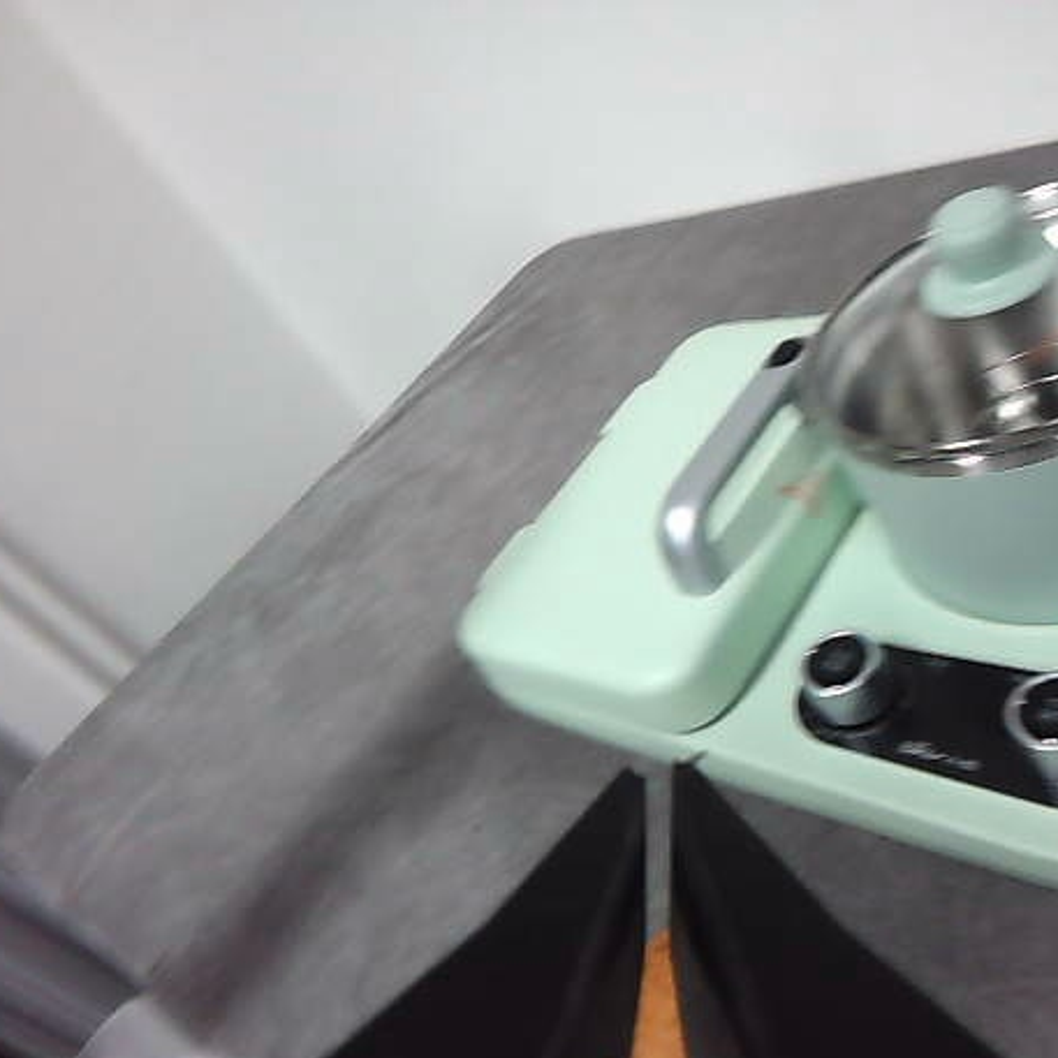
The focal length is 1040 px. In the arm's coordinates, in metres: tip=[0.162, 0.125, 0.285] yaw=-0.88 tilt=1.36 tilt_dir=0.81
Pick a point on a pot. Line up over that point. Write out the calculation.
Pot: at (1038, 392)
Going straight down, the gripper lands: below the image
Offset right in the image ≈ 0.082 m
Offset up in the image ≈ 0.240 m
Image right, in the arm's axes = (cos(yaw), sin(yaw)) = (cos(-0.88), sin(-0.88)) = (0.637, -0.771)
Image up, in the arm's axes = (-sin(yaw), cos(yaw)) = (0.771, 0.637)
Move = offset right × image right + offset up × image up = 0.082 × (0.637, -0.771) + 0.240 × (0.771, 0.637) = (0.237, 0.090) m
Target = tip + move = (0.162, 0.125) + (0.237, 0.090) = (0.399, 0.215) m
Length of the move = √(0.237² + 0.090²) = 0.254 m
Lined up to begin with (within 0.02 m)? 0.254 ≥ 0.02, so no
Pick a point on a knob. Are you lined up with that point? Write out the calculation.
Knob: at (848, 677)
Going straight down, the gripper lands: below the image
Offset right in the image ≈ -0.018 m
Offset up in the image ≈ 0.207 m
Image right, in the arm's axes = (cos(yaw), sin(yaw)) = (cos(-0.88), sin(-0.88)) = (0.637, -0.771)
Image up, in the arm's axes = (-sin(yaw), cos(yaw)) = (0.771, 0.637)
Move = offset right × image right + offset up × image up = -0.018 × (0.637, -0.771) + 0.207 × (0.771, 0.637) = (0.148, 0.146) m
Target = tip + move = (0.162, 0.125) + (0.148, 0.146) = (0.310, 0.271) m
Length of the move = √(0.148² + 0.146²) = 0.208 m
Lined up (within 0.02 m)? 0.208 ≥ 0.02, so no
